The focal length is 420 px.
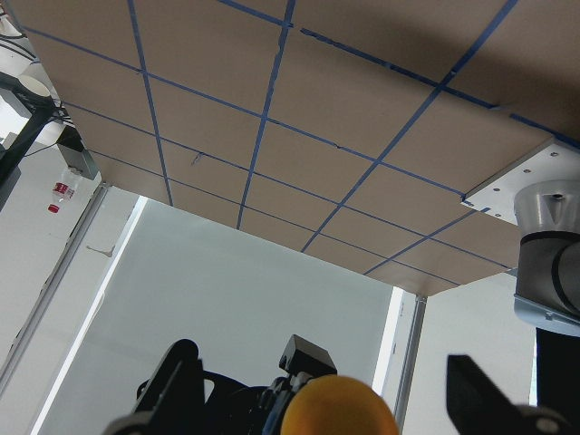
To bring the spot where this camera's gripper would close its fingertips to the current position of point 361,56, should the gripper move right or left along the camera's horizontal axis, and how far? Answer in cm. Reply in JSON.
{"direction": "right", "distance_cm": 8.8}

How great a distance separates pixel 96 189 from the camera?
140.7 centimetres

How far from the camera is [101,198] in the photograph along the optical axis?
1408 millimetres

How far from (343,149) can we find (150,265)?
1.907 m

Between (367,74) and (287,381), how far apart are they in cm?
50.3

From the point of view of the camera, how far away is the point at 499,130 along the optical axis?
660 millimetres

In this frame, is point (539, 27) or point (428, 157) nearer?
point (539, 27)

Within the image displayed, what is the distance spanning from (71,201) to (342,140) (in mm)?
1136

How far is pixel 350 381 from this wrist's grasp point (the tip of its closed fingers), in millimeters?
61

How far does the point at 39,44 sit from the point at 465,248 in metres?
1.054

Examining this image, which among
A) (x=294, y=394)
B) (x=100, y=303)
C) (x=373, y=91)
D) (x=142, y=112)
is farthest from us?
(x=100, y=303)

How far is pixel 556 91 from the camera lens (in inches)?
22.01

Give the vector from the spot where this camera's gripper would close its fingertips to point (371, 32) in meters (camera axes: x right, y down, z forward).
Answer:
(0.094, -0.306, 0.403)

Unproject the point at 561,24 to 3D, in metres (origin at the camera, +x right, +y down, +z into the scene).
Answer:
(0.306, -0.220, 0.474)

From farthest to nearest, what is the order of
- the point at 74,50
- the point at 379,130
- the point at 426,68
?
1. the point at 74,50
2. the point at 379,130
3. the point at 426,68

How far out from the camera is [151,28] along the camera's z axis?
2.236 ft

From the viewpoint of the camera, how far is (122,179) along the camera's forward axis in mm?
1364

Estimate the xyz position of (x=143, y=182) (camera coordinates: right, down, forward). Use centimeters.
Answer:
(-46.9, -11.1, 133.3)

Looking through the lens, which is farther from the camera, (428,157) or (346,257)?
(346,257)

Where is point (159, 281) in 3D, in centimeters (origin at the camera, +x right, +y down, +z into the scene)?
(-76.8, 36.9, 243.8)

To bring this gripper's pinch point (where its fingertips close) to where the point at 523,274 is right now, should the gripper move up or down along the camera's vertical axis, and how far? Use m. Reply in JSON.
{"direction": "down", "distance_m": 0.036}

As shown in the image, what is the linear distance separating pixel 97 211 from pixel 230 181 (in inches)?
21.89

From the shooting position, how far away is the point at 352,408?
19.8 centimetres

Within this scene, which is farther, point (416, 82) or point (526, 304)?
point (526, 304)

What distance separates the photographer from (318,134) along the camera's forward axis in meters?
0.814

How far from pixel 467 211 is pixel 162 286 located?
1.934m

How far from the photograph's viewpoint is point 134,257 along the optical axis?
8.069 ft
